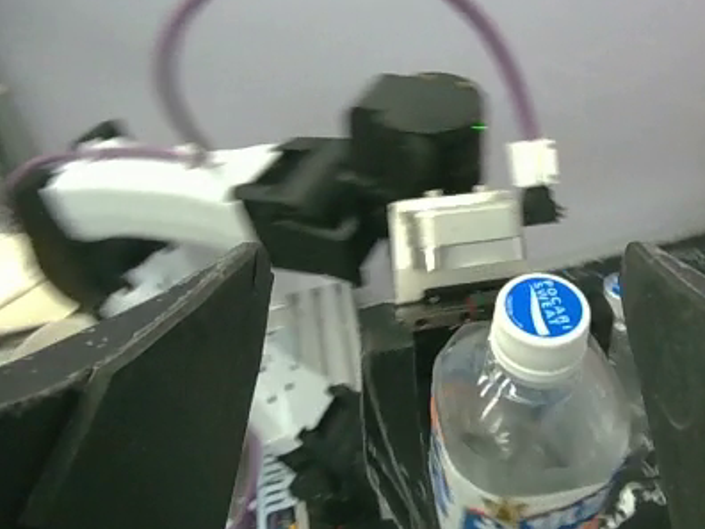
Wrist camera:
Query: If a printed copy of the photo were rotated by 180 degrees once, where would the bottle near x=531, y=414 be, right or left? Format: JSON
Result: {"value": "left"}
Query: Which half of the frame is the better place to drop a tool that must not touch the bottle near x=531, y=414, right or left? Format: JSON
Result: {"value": "left"}
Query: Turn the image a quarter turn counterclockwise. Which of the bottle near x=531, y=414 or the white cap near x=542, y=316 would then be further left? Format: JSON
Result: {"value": "the white cap"}
